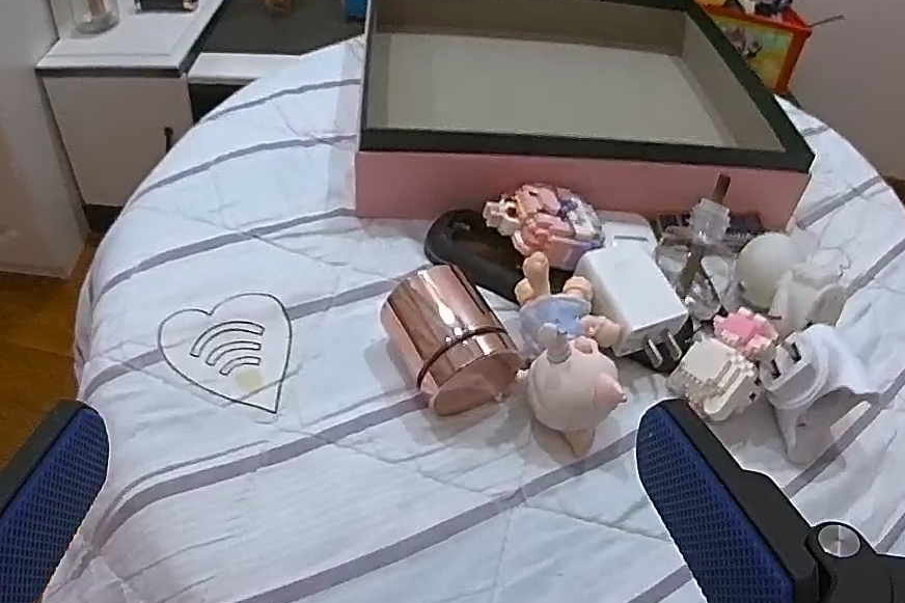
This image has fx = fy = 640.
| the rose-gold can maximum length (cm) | 6.9 |
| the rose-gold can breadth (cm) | 4.7 |
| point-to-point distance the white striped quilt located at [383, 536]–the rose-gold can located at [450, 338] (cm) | 8.6 |
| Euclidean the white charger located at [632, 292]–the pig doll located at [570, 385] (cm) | 6.8 |
